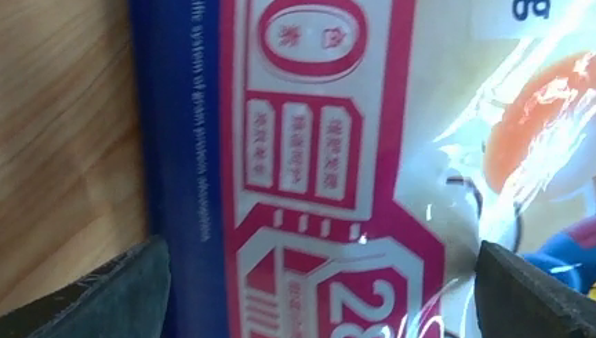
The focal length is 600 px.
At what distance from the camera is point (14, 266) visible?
137mm

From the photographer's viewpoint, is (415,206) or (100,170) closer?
(415,206)

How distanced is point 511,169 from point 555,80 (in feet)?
0.074

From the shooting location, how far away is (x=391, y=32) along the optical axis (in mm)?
126

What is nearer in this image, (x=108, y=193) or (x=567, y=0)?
(x=567, y=0)

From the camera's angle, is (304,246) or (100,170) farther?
(100,170)

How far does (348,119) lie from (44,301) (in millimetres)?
69

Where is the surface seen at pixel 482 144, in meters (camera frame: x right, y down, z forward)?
(0.042, -0.006, 0.133)

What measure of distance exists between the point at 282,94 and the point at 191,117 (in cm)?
2.6

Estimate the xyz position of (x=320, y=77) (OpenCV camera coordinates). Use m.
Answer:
(0.005, -0.020, 0.130)

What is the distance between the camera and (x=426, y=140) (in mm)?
130

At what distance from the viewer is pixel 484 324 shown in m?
0.134

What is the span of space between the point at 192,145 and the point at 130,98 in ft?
0.123

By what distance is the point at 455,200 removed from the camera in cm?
13.4

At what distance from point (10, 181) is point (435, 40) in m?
0.098

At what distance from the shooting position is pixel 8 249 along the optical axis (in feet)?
0.444

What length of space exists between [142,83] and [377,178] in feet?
0.234

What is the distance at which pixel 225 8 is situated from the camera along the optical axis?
0.447 feet

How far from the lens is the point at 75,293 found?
10.8 centimetres

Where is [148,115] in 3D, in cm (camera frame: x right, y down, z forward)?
(-4.0, -1.4, 16.3)

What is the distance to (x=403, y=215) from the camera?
0.437ft
